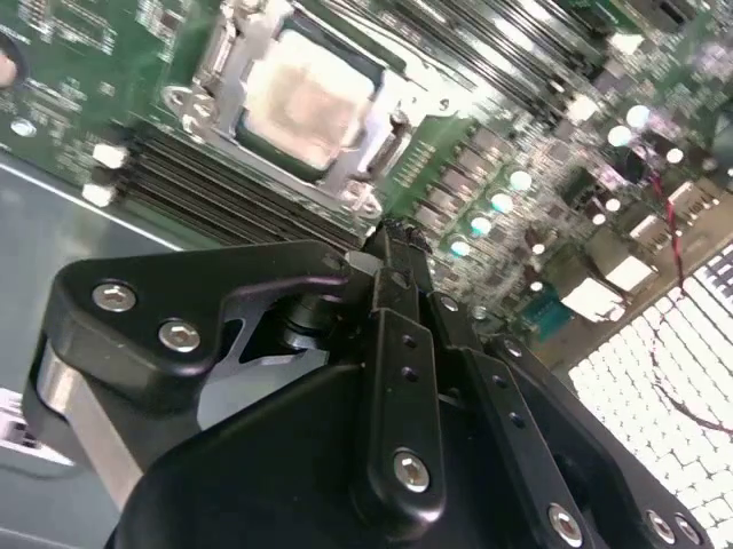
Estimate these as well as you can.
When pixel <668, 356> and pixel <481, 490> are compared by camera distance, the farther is pixel <668, 356>.
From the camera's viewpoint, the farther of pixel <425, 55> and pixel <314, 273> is pixel <425, 55>.
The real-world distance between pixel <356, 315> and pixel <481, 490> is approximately 5 centimetres.
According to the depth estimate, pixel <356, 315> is 11 centimetres from the camera.
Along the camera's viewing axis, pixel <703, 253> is 18 centimetres out.
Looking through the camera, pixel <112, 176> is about 19 centimetres away.
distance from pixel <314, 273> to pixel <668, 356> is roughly 15 centimetres
